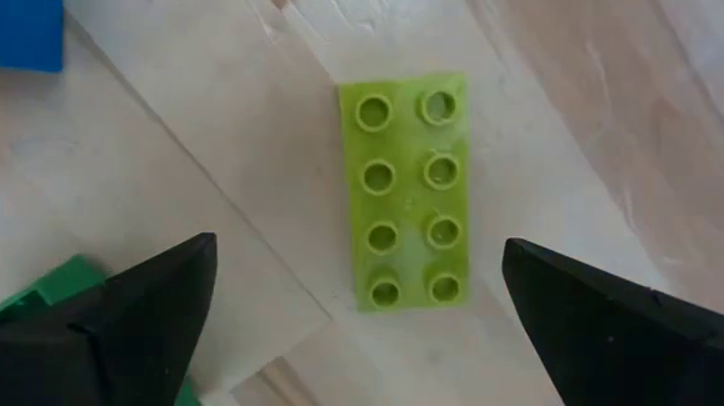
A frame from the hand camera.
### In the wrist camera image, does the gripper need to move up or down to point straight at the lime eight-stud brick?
Up, in the camera frame.

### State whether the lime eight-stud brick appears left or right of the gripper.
Confirmed: right.

